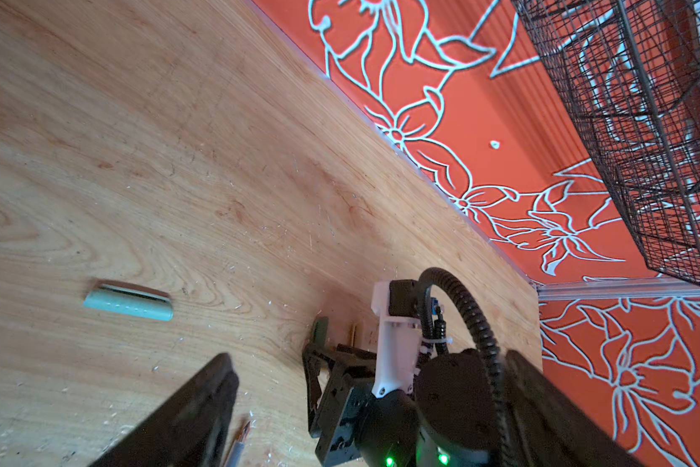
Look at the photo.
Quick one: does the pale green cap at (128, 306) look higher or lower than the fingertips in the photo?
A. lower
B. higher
B
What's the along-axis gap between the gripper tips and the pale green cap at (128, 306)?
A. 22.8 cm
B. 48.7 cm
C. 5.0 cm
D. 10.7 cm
D
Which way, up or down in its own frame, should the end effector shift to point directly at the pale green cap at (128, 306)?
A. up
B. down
B
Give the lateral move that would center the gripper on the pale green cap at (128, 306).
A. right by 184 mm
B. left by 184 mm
B
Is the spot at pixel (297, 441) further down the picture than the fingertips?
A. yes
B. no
A
